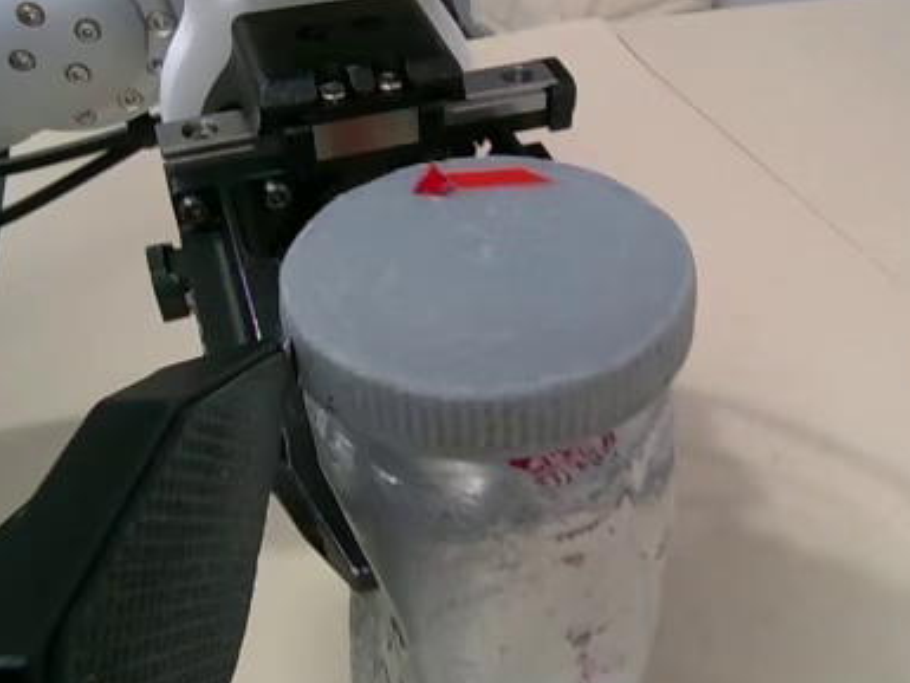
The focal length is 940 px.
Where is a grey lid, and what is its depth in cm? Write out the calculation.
Pixel: (469, 320)
Opposite edges: (282, 306), (693, 306)
Size in pixels = 693 - 282 = 411 px
True size ~ 4.7 cm
Depth = focal length * true size / size in pixels = 940 * 4.7 / 411 = 10.7 cm
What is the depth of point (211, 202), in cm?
16.0
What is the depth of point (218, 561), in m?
0.080
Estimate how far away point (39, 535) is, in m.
0.063
